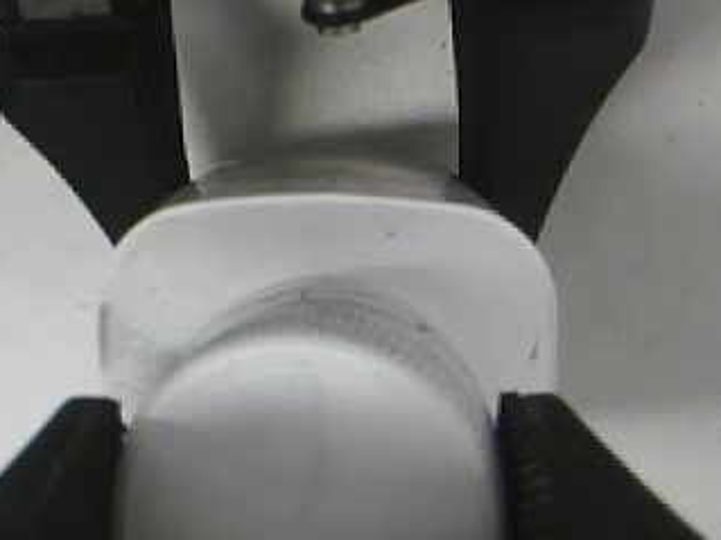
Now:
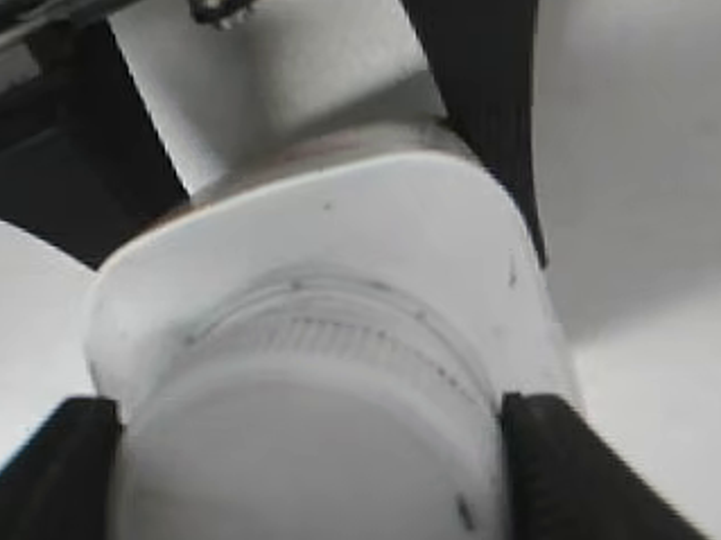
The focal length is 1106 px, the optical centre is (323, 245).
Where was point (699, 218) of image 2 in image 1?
[637, 345]
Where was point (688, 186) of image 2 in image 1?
[637, 313]
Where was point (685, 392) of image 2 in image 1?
hidden
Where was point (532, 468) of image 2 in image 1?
on the gripper
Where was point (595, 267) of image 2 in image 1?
hidden
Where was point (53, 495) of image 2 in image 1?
on the gripper
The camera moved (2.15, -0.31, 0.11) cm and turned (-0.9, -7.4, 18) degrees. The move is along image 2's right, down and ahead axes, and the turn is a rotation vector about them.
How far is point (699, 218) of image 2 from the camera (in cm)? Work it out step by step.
Same point in image 1: (637, 345)
Lens distortion: small
Without the rotation = (637, 345) rotated by (0.9, 7.4, -18) degrees = (809, 202)
Disparity in x = 809 - 699 = 110 px
Pixels from centre = 809 - 323 = 486 px
Depth = (focal length * move right - pixels from centre * move ahead) / disparity = (1106 * 2.15 - 486 * 0.11) / 110 = (2377.9 - 53.46) / 110 = 2324.44 / 110 = 21.1 cm
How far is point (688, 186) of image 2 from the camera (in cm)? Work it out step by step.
Same point in image 1: (637, 313)
Lens distortion: small
Without the rotation = (637, 313) rotated by (0.9, 7.4, -18) degrees = (799, 171)
Disparity in x = 799 - 688 = 111 px
Pixels from centre = 799 - 323 = 476 px
Depth = (focal length * move right - pixels from centre * move ahead) / disparity = (1106 * 2.15 - 476 * 0.11) / 111 = (2377.9 - 52.36) / 111 = 2325.54 / 111 = 21.0 cm
